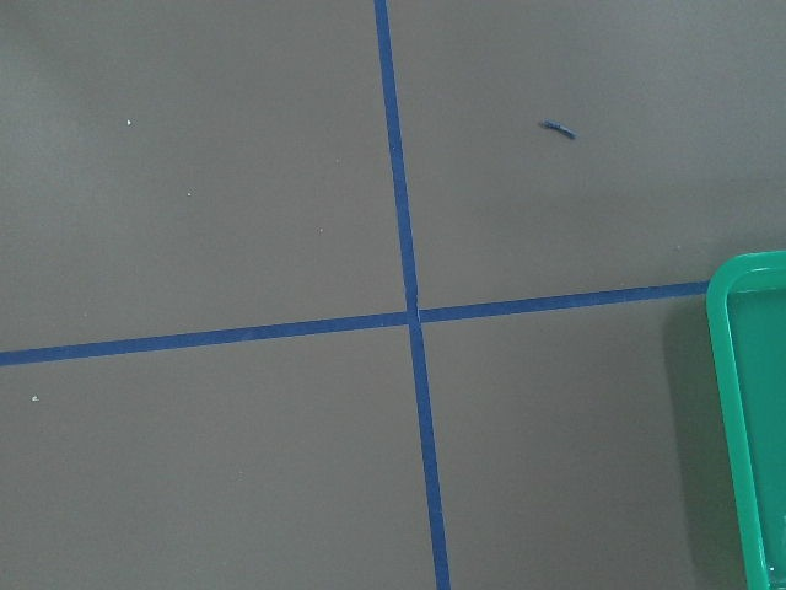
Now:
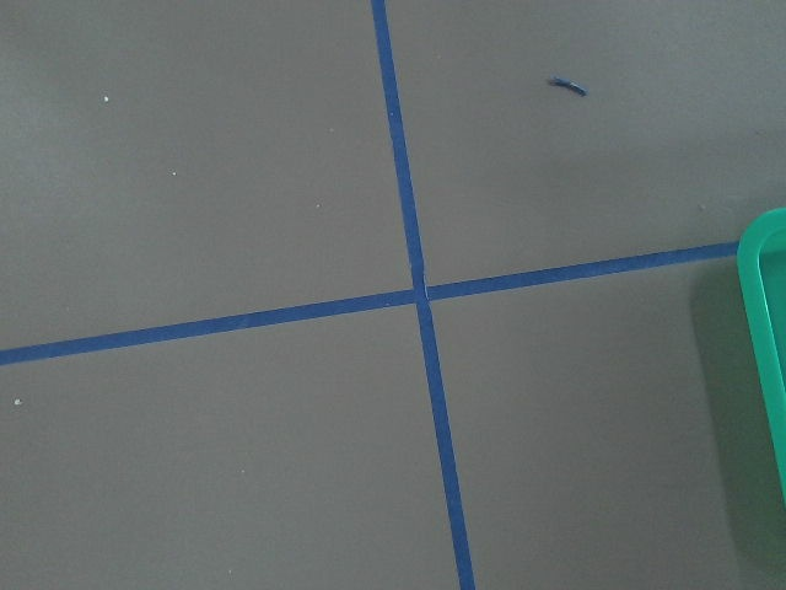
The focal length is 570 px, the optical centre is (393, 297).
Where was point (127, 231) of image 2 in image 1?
[143, 245]
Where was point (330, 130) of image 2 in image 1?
[336, 160]
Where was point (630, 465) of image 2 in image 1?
[599, 484]
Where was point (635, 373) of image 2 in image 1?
[608, 398]
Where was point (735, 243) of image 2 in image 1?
[705, 284]
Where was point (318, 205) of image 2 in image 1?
[322, 230]
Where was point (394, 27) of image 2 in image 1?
[400, 67]
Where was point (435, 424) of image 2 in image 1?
[420, 438]
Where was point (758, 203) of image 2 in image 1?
[729, 246]
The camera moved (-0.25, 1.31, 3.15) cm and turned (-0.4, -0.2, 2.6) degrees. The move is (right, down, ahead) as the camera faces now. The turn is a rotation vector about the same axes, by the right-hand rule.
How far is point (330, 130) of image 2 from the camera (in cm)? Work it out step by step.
In image 1: (336, 160)
Lens distortion: small
Corrected for the turn = (336, 160) rotated by (0.4, 0.2, -2.6) degrees = (332, 159)
Disparity in y = 159 - 130 = 29 px
Pixels from centre = 159 - 297 = -138 px
Depth = (focal length × move down - pixels from centre × move ahead) / disparity = (570 × 1.31 - (-138) × 3.15) / 29 = (746.7 - (-434.7)) / 29 = 1181.4 / 29 = 40.7 cm
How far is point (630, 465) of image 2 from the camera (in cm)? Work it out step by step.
In image 1: (599, 484)
Lens distortion: small
Corrected for the turn = (599, 484) rotated by (0.4, 0.2, -2.6) degrees = (609, 470)
Disparity in x = 609 - 630 = -21 px
Pixels from centre = 609 - 393 = 216 px
Depth = (focal length × move right - pixels from centre × move ahead) / disparity = (570 × (-0.25) - 216 × 3.15) / (-21) = (-142.5 - 680.4) / (-21) = -822.9 / (-21) = 39.2 cm
